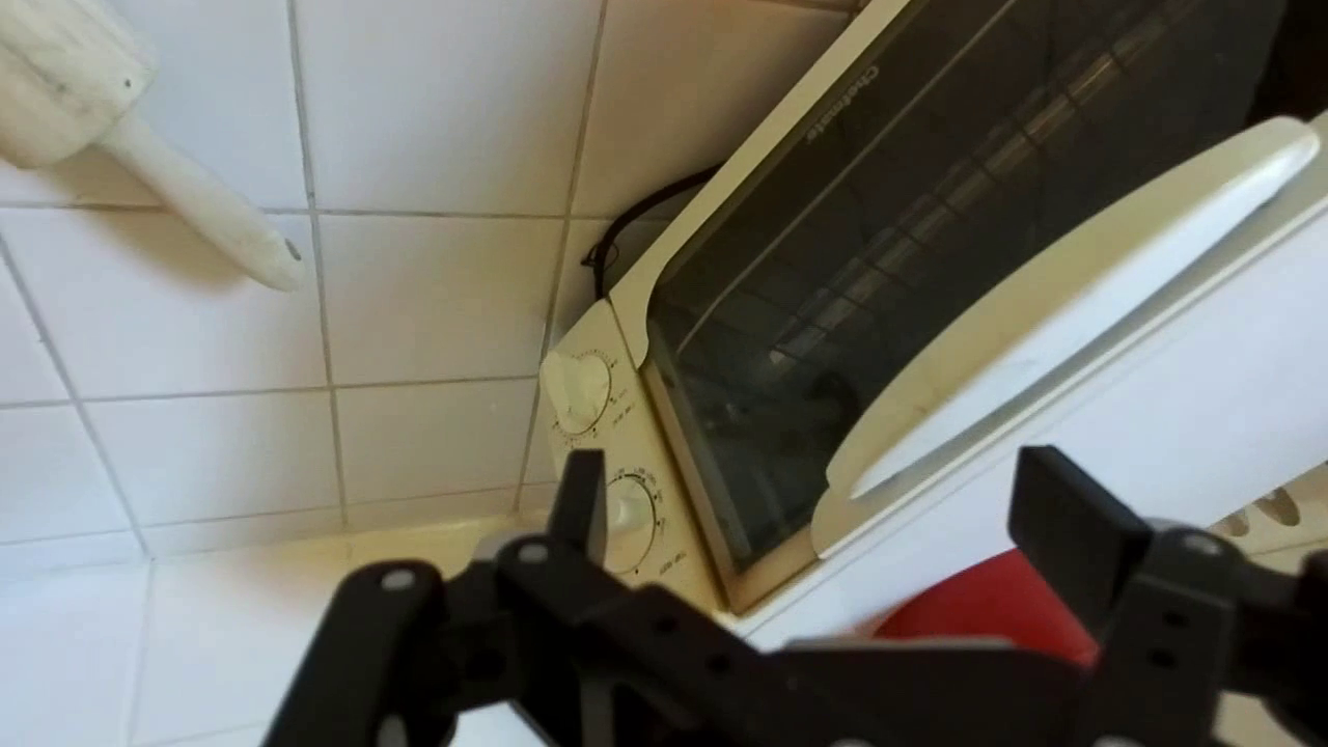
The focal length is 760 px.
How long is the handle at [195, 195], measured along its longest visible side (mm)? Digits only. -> 86
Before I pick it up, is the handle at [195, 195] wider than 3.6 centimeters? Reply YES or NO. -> NO
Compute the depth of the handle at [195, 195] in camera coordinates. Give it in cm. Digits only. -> 26.5
